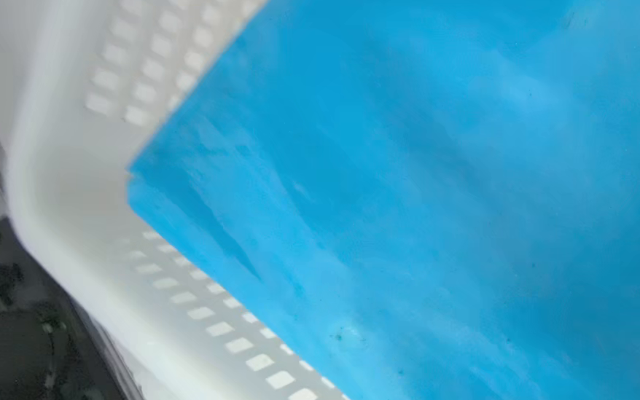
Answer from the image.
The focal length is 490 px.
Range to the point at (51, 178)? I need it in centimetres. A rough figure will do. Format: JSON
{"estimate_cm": 23}
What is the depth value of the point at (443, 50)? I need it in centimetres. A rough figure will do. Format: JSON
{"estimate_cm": 17}
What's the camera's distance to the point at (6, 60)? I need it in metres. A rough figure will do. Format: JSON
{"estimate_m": 0.45}
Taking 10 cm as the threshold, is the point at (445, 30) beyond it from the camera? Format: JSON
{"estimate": true}
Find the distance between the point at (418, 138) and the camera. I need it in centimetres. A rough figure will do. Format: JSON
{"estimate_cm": 18}
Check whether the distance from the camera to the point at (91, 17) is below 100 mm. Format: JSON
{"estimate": false}
